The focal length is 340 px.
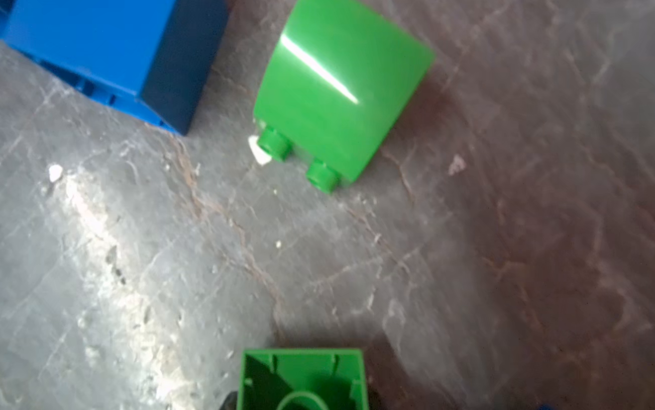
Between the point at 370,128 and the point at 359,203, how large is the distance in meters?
0.03

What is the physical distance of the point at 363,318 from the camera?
0.10 meters

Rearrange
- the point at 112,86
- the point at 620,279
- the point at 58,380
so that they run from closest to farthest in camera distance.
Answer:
1. the point at 112,86
2. the point at 58,380
3. the point at 620,279

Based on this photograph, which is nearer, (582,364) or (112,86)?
(112,86)

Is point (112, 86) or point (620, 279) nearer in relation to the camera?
point (112, 86)

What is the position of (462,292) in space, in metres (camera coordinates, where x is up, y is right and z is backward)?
(-0.025, 0.040, -0.107)

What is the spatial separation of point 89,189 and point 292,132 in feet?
0.21

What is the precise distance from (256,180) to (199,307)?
1.57 inches

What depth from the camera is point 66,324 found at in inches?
3.67

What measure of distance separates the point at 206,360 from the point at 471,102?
0.360 feet

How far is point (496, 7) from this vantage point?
114 millimetres

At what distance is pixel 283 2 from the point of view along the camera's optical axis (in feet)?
0.35

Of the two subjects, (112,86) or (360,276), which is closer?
(112,86)

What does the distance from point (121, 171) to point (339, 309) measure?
0.252 ft

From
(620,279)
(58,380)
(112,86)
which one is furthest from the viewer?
(620,279)

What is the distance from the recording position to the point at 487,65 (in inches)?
4.42

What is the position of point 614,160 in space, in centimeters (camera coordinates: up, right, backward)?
(1.3, 8.8, -11.5)

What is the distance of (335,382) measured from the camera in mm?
90

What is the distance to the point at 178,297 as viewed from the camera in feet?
0.32

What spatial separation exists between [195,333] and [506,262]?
0.318ft

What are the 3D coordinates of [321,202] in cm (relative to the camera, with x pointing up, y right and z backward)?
(0.0, -0.2, -10.4)

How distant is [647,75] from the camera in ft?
0.39

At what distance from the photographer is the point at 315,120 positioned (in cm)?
8.3
